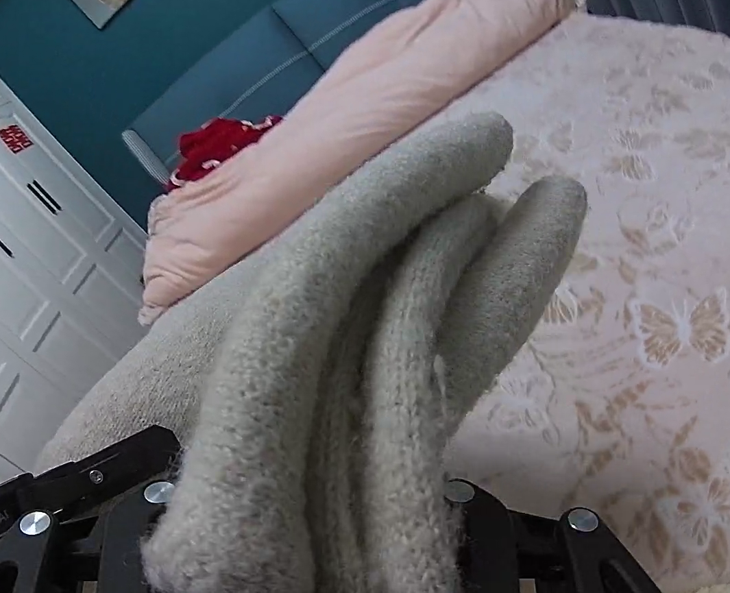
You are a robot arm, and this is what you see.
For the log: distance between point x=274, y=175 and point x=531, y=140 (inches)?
roughly 27.2 in
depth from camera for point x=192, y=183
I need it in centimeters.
roughly 146.8 cm
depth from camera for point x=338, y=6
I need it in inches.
roughly 62.5 in
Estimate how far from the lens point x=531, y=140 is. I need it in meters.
roughly 0.725 m
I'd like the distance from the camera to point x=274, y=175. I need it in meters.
roughly 1.122 m
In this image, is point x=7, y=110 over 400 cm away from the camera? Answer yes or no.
no
